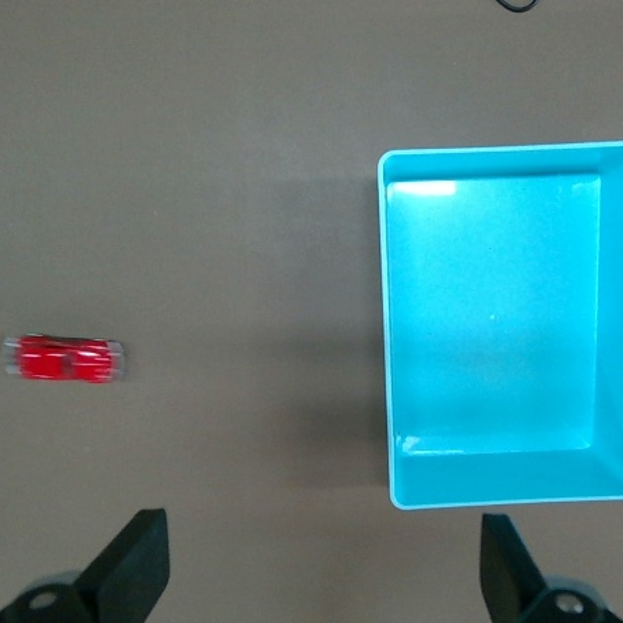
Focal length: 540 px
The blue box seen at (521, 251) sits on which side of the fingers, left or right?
right
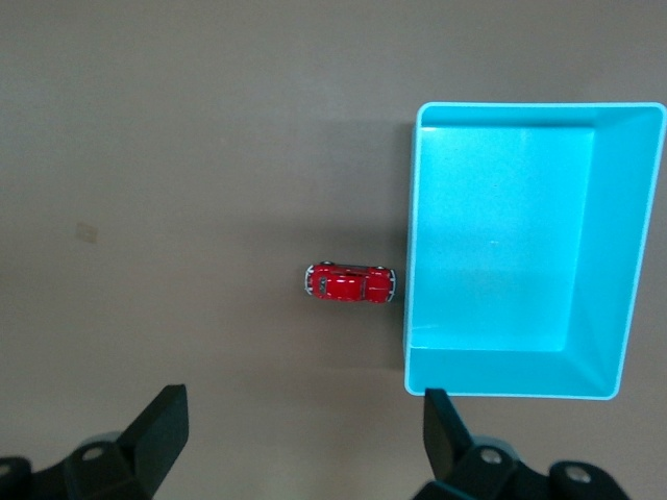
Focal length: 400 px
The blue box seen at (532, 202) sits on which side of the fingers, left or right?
right
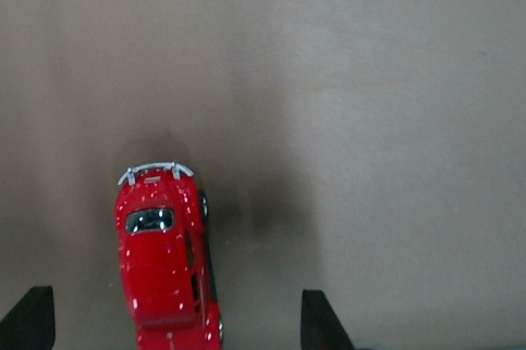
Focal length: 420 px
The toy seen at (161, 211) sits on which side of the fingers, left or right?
left
